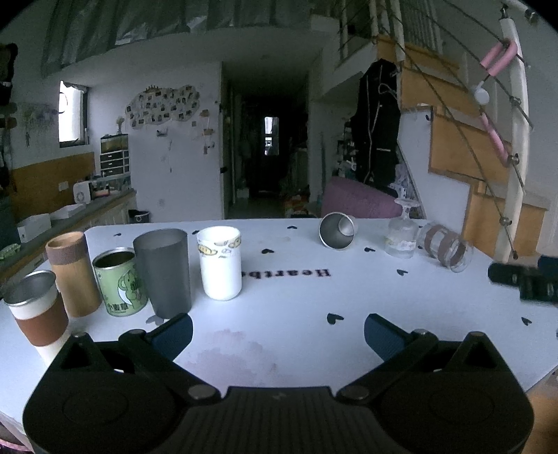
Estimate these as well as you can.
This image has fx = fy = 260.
Tell me the distance from the camera to the spot at pixel (378, 200). Give it in centimeters. Tell me briefly. About 100.7 centimetres.
How far off is the spot at pixel (394, 137) from the spot at pixel (237, 321), in centimeters? Tell me briefly. Straight line: 104.8 centimetres.
Find how much deeper the spot at pixel (267, 293) is than the spot at pixel (237, 321) in this image. Give it in centimeters. Tell me briefly. Just about 6.2 centimetres.
In terms of distance from the camera, does the spot at pixel (394, 137) exceed the spot at pixel (328, 109)? Reply YES or NO. NO
What's the z-distance of the spot at pixel (313, 196) from the camera, in centimeters? Tell me briefly. Maybe 294.2 centimetres.
Estimate the camera's range to the spot at pixel (179, 85). Give it in centimeters. Tell me briefly. 226.4 centimetres or so.
How distant is the spot at pixel (267, 293) from the spot at pixel (328, 109), in centimeters? Tell me briefly. ~262.4 centimetres
